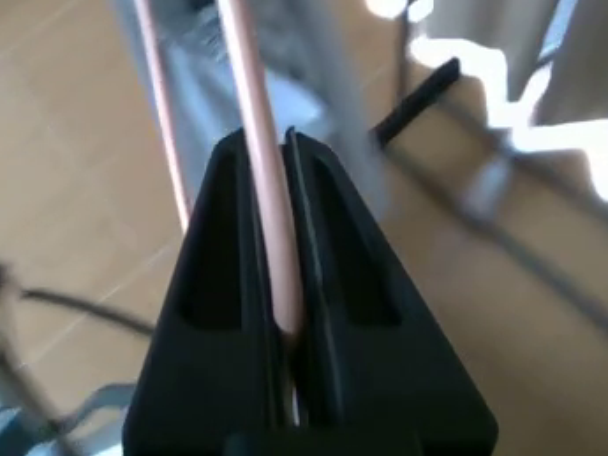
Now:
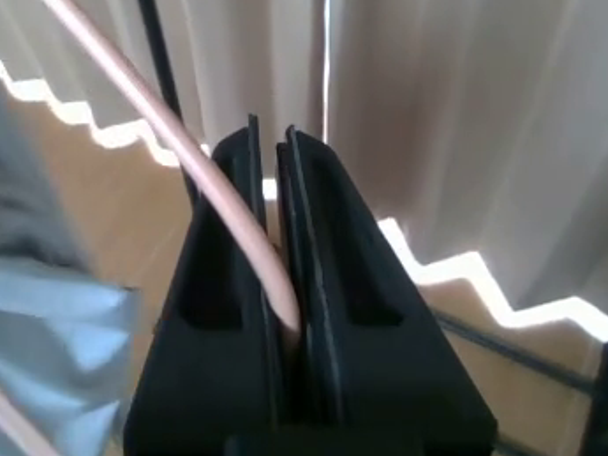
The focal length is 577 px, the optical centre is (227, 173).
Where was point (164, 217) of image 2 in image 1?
[361, 73]
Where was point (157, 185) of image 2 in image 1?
[360, 40]
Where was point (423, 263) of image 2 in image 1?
out of view
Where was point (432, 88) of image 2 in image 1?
out of view
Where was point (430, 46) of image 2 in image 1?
out of view
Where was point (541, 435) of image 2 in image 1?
out of view
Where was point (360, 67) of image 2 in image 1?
out of view
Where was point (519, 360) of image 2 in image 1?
out of view
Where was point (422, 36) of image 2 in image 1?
out of view
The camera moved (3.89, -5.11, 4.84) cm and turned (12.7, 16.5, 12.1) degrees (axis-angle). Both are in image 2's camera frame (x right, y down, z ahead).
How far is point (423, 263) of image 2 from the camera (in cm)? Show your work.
Same point in image 1: out of view, so can't triangulate
Depth by eye ≈ 116.6 cm
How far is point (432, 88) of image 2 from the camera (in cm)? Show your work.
Same point in image 1: out of view, so can't triangulate
Depth by eye ≈ 82.6 cm
